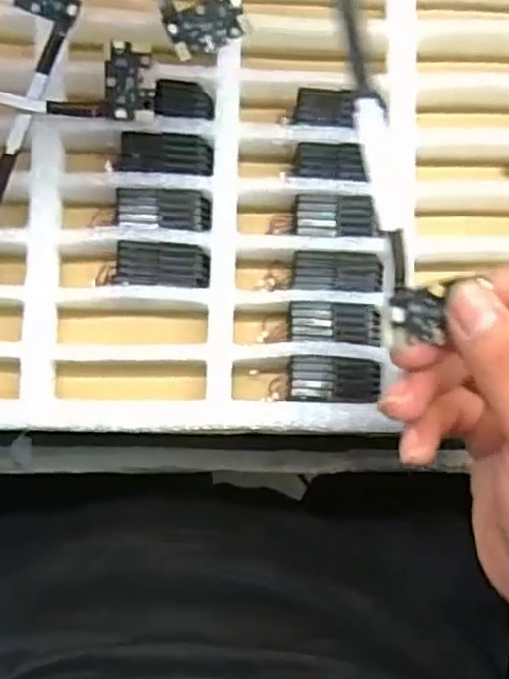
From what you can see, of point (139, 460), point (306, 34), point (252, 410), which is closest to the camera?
point (252, 410)

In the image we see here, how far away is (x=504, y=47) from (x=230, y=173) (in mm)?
152

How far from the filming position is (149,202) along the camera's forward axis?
32.9cm

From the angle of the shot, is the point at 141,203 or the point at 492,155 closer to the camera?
the point at 141,203

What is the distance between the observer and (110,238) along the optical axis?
32.3 cm

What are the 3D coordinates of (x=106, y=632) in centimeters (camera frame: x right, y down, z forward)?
(-6.9, 13.8, 33.0)

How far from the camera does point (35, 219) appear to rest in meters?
0.323

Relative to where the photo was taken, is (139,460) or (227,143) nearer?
(227,143)

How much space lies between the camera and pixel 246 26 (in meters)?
0.346

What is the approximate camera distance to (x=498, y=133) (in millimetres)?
361

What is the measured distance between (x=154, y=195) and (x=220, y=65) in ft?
0.216

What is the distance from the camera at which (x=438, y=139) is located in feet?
1.210

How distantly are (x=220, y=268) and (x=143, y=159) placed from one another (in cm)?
5.9

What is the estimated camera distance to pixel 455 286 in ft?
0.790

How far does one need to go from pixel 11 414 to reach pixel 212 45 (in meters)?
0.183

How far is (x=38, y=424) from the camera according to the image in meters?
0.304

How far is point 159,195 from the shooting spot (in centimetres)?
32.9

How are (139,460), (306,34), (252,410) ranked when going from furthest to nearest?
(139,460), (306,34), (252,410)

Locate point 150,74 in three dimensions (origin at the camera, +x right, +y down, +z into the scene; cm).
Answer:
(-4.6, -11.4, 33.3)

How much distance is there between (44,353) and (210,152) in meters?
0.115

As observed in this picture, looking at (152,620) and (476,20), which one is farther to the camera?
(476,20)

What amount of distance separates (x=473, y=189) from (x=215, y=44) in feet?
0.456

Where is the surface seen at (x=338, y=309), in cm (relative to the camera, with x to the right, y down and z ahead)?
(3.7, -1.2, 32.4)
